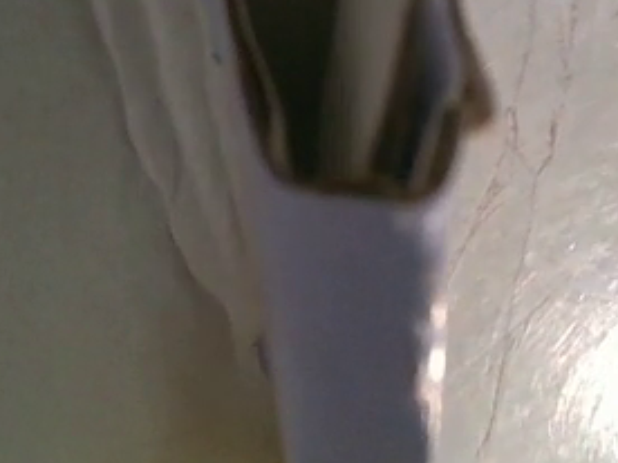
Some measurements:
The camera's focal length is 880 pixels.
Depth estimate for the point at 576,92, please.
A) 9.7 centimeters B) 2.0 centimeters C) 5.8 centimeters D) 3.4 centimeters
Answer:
A) 9.7 centimeters
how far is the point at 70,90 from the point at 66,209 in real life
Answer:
1.3 centimeters.
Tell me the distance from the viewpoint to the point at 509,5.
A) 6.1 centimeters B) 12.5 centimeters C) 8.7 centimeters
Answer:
C) 8.7 centimeters
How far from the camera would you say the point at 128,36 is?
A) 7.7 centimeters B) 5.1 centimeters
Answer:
A) 7.7 centimeters
